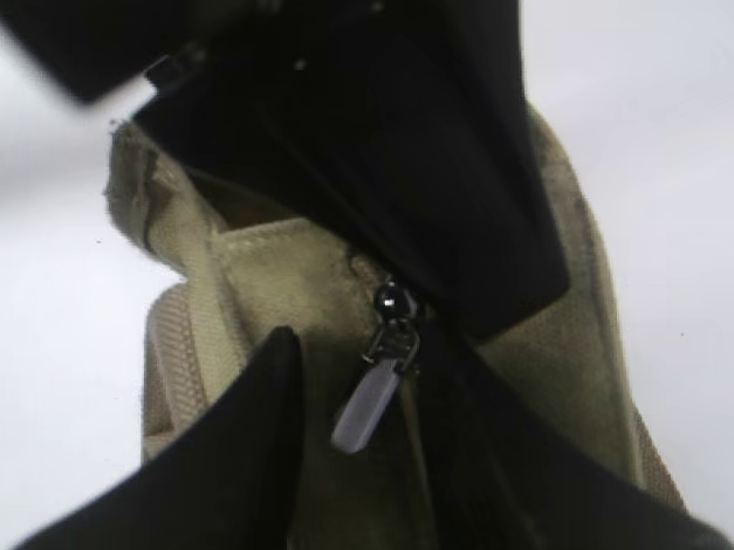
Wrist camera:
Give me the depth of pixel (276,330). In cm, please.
Approximately 11.6 cm
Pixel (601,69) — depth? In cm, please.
Approximately 34.7 cm
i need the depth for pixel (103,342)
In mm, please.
Approximately 308 mm
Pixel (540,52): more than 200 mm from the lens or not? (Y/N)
Y
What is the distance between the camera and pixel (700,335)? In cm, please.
Approximately 30.4 cm
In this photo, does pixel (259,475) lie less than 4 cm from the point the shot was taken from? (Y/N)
N
